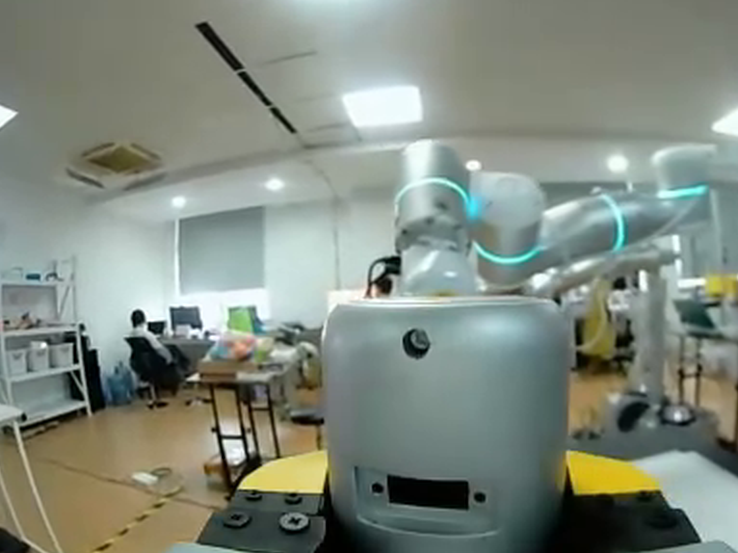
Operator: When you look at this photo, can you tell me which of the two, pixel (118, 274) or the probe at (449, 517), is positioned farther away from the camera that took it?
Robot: Pixel (118, 274), it's more distant.
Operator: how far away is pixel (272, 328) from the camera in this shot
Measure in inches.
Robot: Its depth is about 190.2 in.
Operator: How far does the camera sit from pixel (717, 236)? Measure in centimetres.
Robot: Around 340.4 cm.
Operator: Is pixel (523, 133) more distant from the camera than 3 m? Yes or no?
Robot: Yes.
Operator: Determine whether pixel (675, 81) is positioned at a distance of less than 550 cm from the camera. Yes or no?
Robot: Yes.
